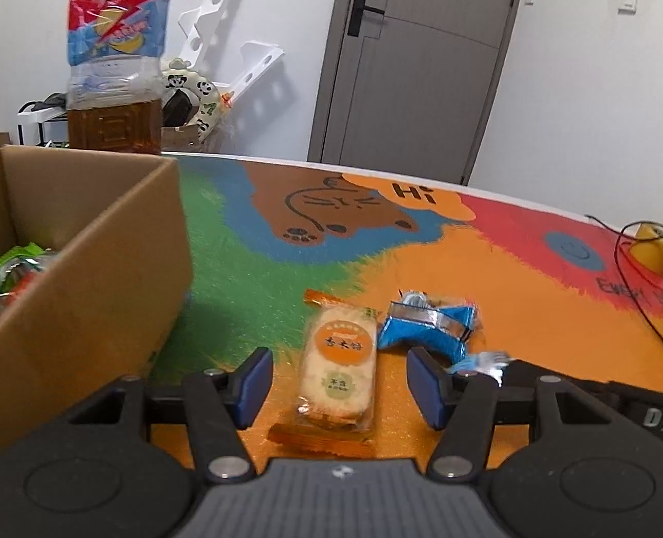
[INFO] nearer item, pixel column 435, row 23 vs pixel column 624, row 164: pixel column 624, row 164
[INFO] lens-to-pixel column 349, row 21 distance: 147 cm
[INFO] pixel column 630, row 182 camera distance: 82 cm
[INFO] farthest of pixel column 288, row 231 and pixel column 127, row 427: pixel column 288, row 231
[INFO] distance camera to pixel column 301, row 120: 175 cm
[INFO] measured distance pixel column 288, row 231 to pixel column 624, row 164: 107 cm
